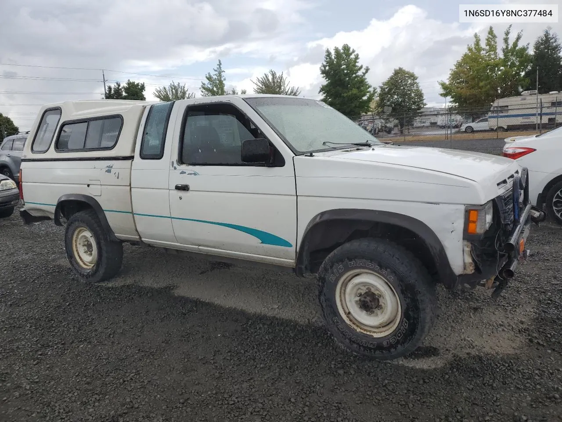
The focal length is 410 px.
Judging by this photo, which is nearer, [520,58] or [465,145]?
[465,145]

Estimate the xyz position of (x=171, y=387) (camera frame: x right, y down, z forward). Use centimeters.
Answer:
(-76, 122, 287)

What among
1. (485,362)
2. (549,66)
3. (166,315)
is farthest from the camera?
(549,66)

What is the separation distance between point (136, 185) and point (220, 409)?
8.32 feet

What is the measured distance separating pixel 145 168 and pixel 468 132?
87.5 feet

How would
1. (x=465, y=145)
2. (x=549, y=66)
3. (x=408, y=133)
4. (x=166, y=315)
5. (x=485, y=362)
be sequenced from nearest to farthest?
1. (x=485, y=362)
2. (x=166, y=315)
3. (x=465, y=145)
4. (x=408, y=133)
5. (x=549, y=66)

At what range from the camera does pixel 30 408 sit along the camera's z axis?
2744 mm

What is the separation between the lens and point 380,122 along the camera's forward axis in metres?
26.7

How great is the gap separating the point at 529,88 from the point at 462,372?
49.2 m

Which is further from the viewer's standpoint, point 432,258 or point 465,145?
point 465,145

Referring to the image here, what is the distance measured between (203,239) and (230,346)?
1.07 m

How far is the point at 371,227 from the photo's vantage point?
10.4 feet

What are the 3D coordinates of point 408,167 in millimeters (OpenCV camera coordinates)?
(890, -305, 2895)

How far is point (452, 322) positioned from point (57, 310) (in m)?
3.84

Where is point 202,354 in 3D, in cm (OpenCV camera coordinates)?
(-62, 114, 328)

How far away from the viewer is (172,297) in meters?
4.47

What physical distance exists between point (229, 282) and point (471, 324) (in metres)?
2.56

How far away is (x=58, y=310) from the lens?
4277 millimetres

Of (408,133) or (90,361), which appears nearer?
(90,361)

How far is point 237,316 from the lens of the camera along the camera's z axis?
393cm

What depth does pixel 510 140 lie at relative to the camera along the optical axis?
22.5 ft

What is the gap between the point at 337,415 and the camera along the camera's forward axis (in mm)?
2525

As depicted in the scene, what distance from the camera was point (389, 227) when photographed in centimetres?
314
